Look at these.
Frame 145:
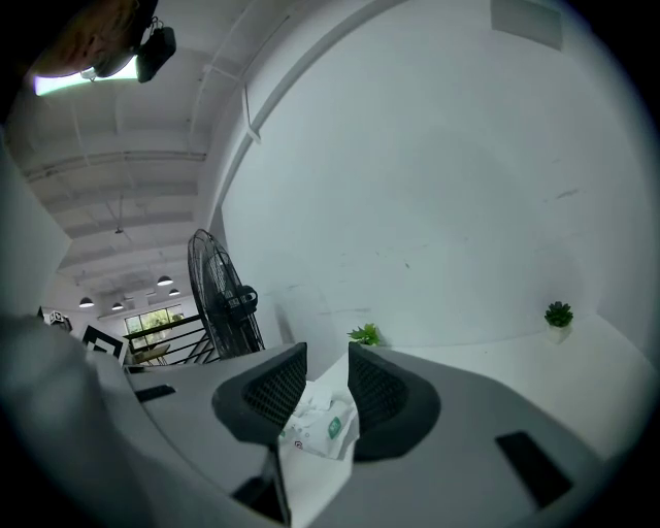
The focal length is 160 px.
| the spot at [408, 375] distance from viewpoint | 2.4 in |
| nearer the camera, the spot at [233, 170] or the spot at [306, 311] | The spot at [306, 311] |
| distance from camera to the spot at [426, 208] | 13.5 in |
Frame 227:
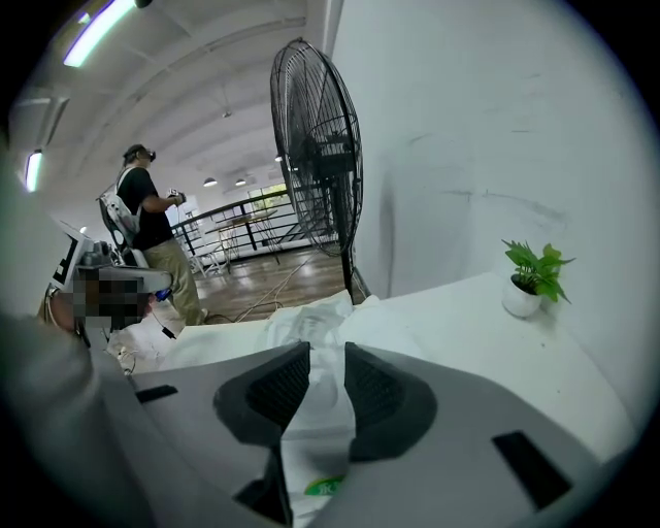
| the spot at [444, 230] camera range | 13.5 in |
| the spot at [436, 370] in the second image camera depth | 2.4 in |
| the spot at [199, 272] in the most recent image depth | 92.7 in |
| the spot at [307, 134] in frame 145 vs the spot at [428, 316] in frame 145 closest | The spot at [428, 316] in frame 145 |
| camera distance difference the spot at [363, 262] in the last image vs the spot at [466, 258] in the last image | 41.0 in |
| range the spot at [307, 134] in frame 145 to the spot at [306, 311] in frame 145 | 31.4 in |
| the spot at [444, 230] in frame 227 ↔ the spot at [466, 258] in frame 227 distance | 3.7 in |
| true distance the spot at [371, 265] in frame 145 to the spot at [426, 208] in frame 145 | 8.8 in |
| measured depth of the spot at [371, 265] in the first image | 18.6 in |
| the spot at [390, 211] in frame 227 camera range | 25.4 in |
